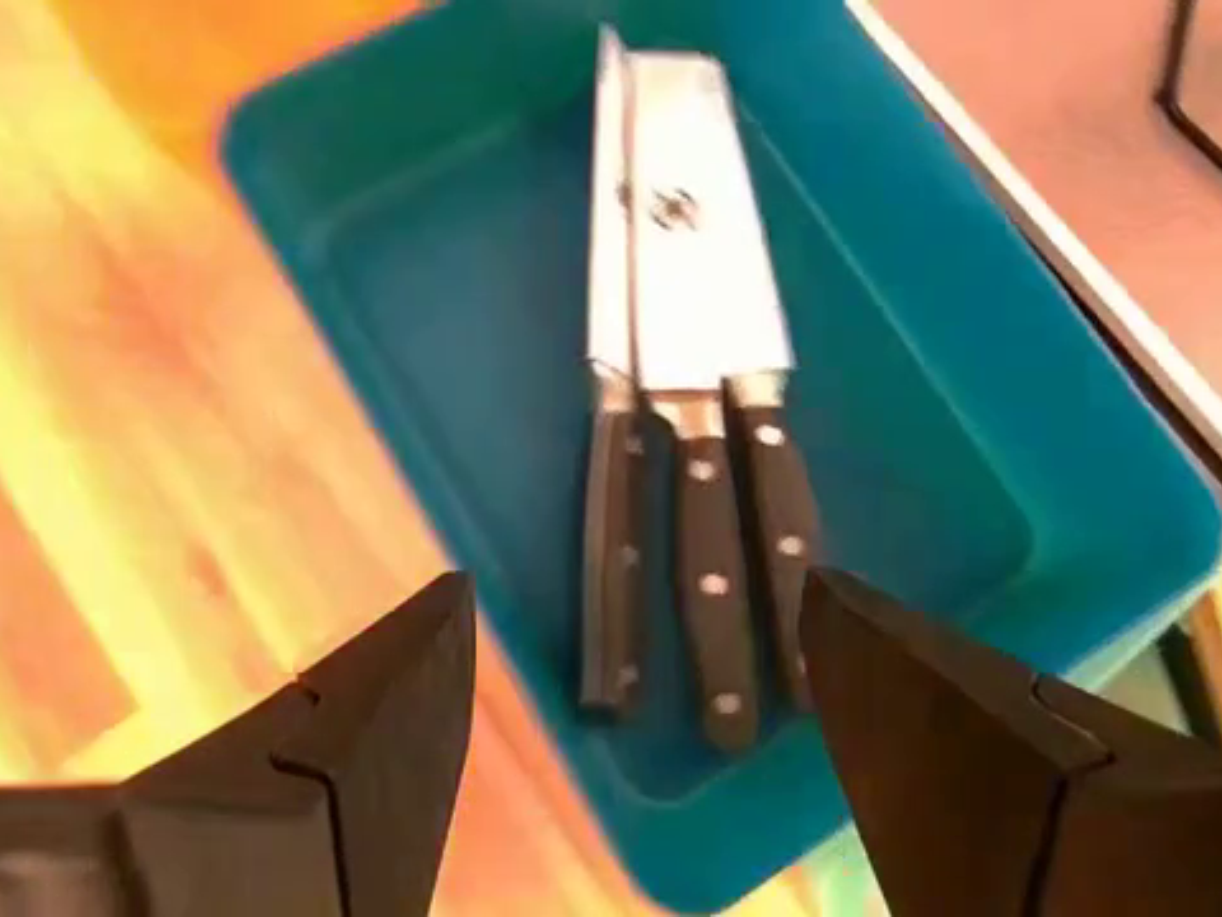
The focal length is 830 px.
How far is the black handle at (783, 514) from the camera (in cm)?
26.1
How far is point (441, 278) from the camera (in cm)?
29.2
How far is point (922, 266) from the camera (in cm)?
27.9
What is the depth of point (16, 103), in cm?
30.2
